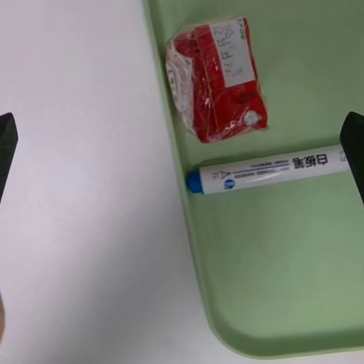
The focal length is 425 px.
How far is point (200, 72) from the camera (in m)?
0.16
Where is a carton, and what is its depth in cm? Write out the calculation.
Pixel: (216, 80)
Endpoints: (202, 24), (226, 139)
Apparent size = √((226 - 202)² + (139 - 24)²) = 117 px
Real size ≈ 4.5 cm
Distance = focal length × real size / apparent size = 425 × 4.5 / 117 = 16.3 cm
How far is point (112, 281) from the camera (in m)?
0.28
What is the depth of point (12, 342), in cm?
30.2
